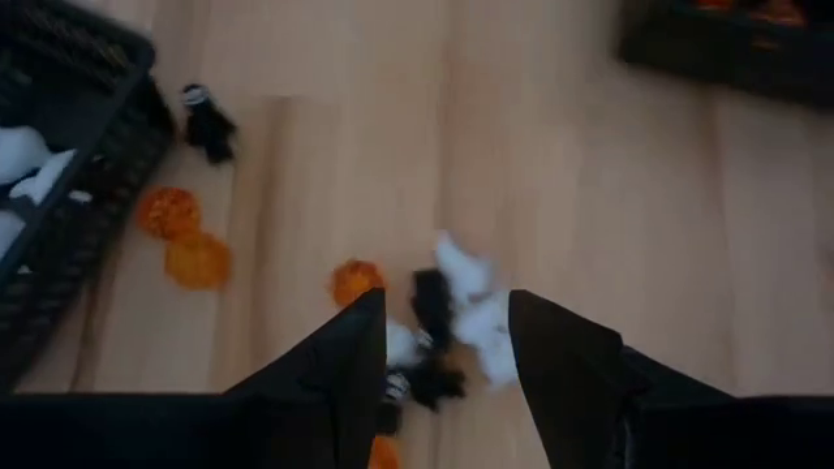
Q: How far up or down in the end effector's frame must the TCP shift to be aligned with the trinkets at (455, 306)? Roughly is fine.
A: Down by 3 centimeters.
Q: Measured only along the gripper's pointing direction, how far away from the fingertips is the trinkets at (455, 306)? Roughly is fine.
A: 6 centimeters.
